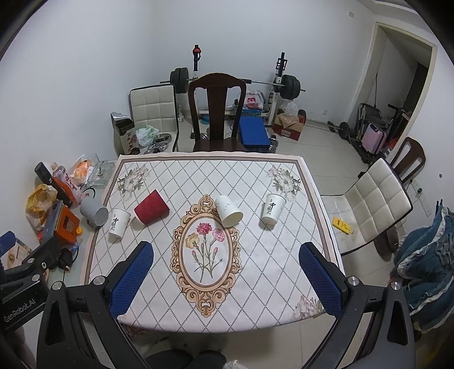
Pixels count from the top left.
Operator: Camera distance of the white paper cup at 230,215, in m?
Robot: Maybe 0.530 m.
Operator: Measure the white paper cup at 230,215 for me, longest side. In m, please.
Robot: My estimate is 0.104 m.
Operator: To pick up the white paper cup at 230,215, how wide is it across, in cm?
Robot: Looks like 6.0 cm.
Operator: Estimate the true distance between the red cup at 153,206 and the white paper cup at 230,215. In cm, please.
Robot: My estimate is 24.7 cm.
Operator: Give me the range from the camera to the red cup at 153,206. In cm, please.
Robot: I'd estimate 52.7 cm.
